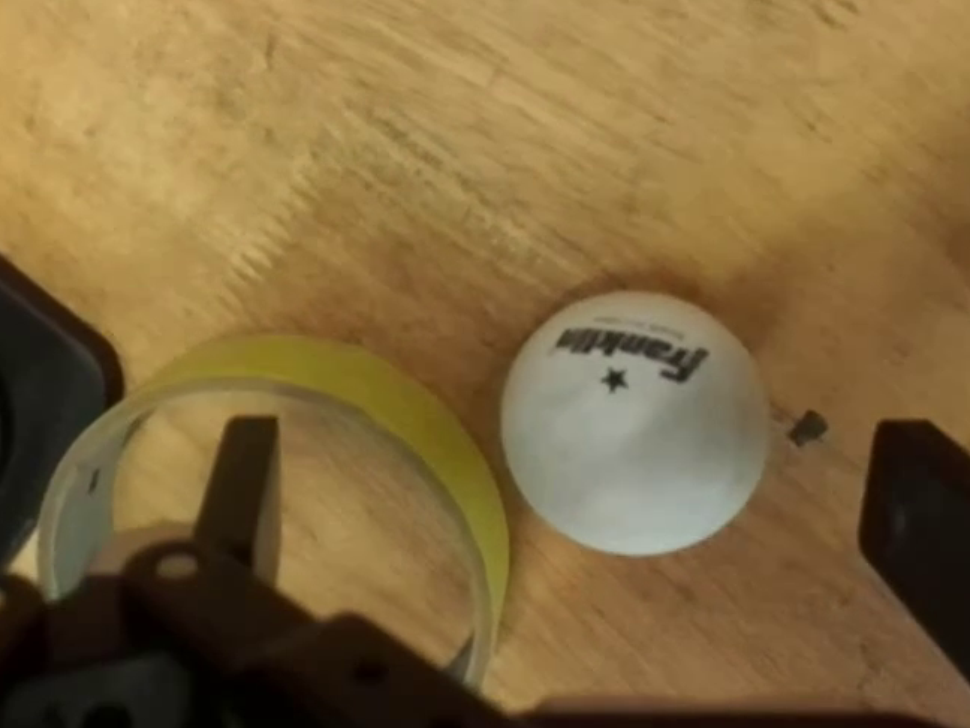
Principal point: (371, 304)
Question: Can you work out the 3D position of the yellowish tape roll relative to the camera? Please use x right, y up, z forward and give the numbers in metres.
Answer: (-0.007, -0.011, 0.186)

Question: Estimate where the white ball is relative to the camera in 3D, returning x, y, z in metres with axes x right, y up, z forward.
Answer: (0.037, -0.016, 0.152)

